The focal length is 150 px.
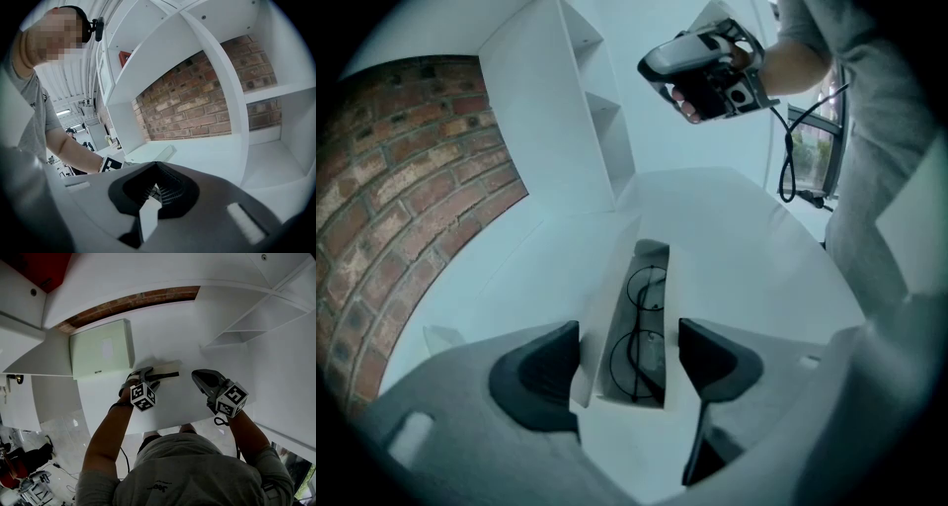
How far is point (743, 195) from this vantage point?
0.280 metres

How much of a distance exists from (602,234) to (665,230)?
0.377ft

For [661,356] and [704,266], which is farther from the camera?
[704,266]

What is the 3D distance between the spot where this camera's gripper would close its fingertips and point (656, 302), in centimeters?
4.6

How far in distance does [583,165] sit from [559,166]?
5.7 cm

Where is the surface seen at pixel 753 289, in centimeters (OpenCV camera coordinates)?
(14.1, 4.4, 14.1)

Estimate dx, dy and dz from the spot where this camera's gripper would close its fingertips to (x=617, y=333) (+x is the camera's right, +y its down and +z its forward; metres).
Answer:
(-0.020, 0.021, 0.016)

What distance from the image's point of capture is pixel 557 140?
0.787 feet

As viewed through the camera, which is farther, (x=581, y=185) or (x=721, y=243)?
(x=581, y=185)

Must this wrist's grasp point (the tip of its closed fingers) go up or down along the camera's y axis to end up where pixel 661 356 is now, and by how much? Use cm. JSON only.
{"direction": "down", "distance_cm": 3.8}

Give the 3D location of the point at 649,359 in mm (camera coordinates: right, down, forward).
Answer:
(16, 94, 113)

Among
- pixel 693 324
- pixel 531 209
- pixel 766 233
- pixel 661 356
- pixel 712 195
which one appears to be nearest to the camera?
pixel 693 324

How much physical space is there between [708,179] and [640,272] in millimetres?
360

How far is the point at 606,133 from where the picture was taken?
43.0 centimetres

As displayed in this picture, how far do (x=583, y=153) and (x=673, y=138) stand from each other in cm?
32.5

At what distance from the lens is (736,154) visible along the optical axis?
38.2 centimetres

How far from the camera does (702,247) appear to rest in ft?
0.665

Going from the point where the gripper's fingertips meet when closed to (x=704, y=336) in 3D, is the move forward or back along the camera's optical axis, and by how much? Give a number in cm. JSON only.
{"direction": "back", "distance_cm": 5.0}

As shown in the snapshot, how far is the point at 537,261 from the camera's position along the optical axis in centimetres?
25.5

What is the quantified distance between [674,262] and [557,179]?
12.20 inches

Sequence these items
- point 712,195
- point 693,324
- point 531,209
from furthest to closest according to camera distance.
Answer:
point 531,209, point 712,195, point 693,324

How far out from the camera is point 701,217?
0.834ft

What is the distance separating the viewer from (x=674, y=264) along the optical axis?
0.185m

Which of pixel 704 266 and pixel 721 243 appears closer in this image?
pixel 704 266

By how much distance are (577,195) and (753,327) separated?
1.256 ft

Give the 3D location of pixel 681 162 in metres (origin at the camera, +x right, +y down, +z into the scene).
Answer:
(0.173, -0.308, 0.454)

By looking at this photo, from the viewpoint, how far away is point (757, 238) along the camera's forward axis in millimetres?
191
